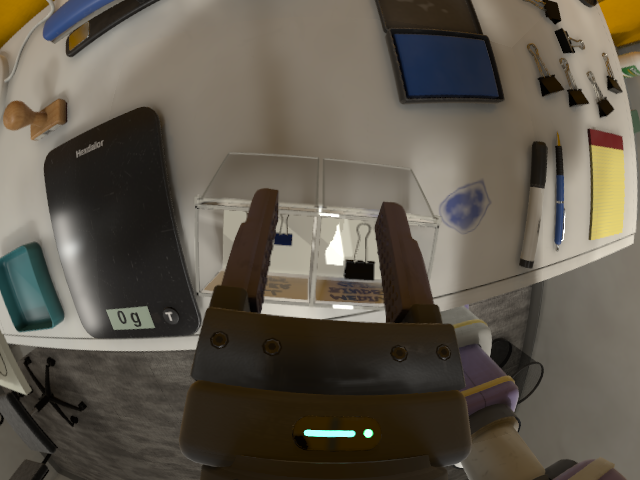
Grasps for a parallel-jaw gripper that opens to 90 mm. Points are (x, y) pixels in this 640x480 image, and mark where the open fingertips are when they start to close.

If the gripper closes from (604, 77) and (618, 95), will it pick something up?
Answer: Yes

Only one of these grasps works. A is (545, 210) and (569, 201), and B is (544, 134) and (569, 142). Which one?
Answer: A

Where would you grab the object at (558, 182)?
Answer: [[544, 184], [569, 188]]

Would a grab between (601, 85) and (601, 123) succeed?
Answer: No

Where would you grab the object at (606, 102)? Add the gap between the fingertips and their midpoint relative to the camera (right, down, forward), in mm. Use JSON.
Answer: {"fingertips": [[588, 94], [614, 116]], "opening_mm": 77, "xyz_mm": [392, -186, 221]}

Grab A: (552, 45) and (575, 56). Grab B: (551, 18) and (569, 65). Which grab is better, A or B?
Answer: A

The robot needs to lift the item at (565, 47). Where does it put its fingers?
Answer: [[555, 54], [566, 30]]

